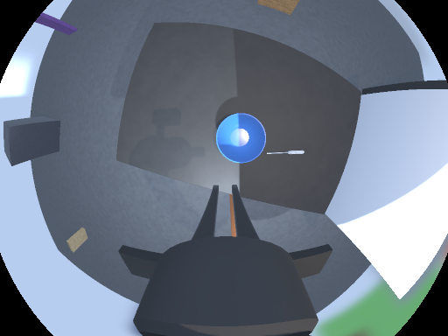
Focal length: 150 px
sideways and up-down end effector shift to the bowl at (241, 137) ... 0.051 m right, 0.034 m up
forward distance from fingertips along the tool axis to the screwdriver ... 0.308 m
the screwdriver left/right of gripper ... Right
